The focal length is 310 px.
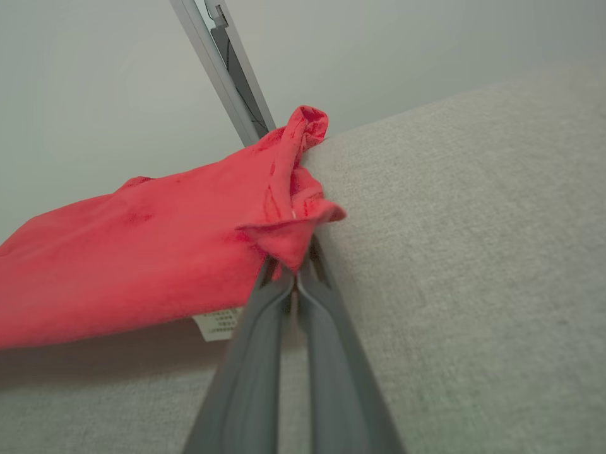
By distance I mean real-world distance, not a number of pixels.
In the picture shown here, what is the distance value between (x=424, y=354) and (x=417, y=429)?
0.028 metres

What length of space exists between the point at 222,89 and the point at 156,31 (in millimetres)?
137

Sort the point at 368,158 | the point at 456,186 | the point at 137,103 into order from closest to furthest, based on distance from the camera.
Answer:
the point at 456,186 → the point at 368,158 → the point at 137,103

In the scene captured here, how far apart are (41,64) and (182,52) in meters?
0.267

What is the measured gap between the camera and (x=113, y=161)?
2.239 feet

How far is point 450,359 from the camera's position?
113mm

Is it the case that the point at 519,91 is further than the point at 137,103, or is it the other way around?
the point at 137,103

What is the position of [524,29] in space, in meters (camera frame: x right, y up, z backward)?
(0.398, 0.357, -0.566)

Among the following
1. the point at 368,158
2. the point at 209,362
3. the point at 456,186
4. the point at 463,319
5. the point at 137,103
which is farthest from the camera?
the point at 137,103

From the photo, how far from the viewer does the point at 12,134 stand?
2.099 ft

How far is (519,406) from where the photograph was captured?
0.095m

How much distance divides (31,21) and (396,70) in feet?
2.140

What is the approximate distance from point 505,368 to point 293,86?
61.6 centimetres

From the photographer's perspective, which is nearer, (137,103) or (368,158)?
(368,158)

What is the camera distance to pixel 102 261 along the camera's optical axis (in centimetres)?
19.5

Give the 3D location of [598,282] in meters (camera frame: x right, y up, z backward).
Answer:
(0.117, -0.022, -0.117)

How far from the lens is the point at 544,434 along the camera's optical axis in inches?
3.46

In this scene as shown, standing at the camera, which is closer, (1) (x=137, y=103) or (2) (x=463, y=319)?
(2) (x=463, y=319)

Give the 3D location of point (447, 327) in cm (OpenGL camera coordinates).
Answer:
(5.9, -4.1, -12.3)

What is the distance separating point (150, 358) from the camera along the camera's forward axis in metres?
0.159

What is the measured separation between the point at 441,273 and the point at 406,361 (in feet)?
0.154

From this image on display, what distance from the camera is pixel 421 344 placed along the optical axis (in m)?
0.121

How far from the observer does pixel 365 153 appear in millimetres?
259
